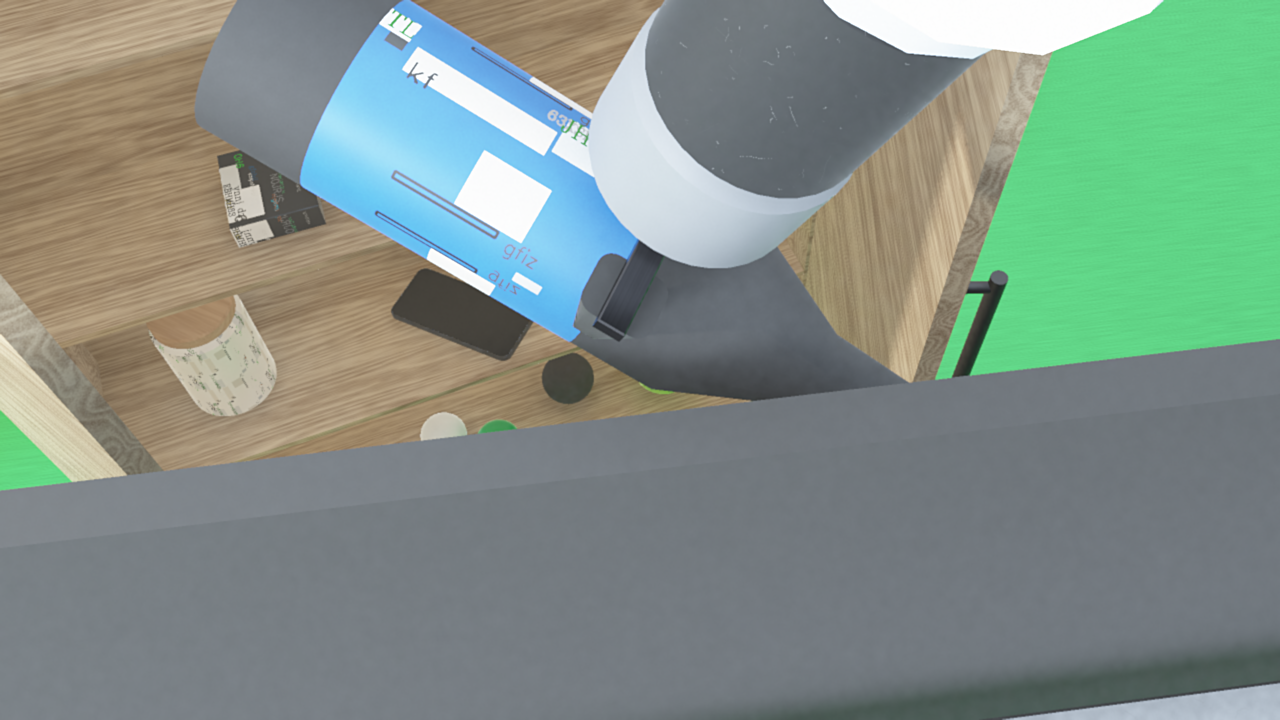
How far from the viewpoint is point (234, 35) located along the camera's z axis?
1.191ft

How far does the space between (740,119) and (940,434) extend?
0.132 metres

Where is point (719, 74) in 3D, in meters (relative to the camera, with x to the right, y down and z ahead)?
(0.019, -0.068, 0.272)

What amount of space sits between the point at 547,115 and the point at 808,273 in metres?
0.887

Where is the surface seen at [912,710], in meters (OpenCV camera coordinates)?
(0.152, 0.195, 0.632)

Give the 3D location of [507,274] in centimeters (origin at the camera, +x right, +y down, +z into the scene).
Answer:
(-4.6, -3.0, 39.2)

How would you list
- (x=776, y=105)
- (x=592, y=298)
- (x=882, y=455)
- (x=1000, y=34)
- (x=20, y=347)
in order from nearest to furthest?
1. (x=1000, y=34)
2. (x=776, y=105)
3. (x=592, y=298)
4. (x=882, y=455)
5. (x=20, y=347)

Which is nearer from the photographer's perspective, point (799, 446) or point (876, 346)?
point (799, 446)

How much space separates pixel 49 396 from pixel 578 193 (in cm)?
28.3

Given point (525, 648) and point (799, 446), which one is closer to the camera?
point (799, 446)

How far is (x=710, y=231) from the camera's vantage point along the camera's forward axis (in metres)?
0.322

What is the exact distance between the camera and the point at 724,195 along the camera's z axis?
306 mm

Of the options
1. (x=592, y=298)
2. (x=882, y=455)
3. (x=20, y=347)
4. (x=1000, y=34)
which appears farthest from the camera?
(x=20, y=347)

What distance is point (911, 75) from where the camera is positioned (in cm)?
25.0

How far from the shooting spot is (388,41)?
0.373 meters

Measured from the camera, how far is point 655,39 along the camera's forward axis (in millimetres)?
297

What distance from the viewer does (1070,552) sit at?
0.454 metres

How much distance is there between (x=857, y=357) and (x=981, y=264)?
47.94 inches

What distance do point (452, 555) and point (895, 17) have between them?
9.34 inches

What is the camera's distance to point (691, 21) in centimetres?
27.5

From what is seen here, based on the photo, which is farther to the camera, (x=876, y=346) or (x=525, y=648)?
(x=876, y=346)

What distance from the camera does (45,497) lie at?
35.2 centimetres

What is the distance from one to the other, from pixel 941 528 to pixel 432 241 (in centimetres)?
21.1
